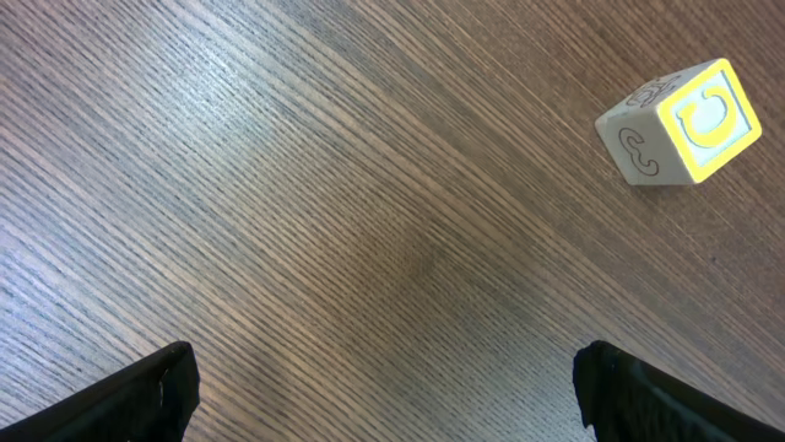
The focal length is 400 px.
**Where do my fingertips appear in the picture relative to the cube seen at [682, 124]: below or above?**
below

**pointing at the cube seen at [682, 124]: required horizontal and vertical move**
9 centimetres right, 4 centimetres up

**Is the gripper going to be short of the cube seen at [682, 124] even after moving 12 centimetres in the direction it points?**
nope

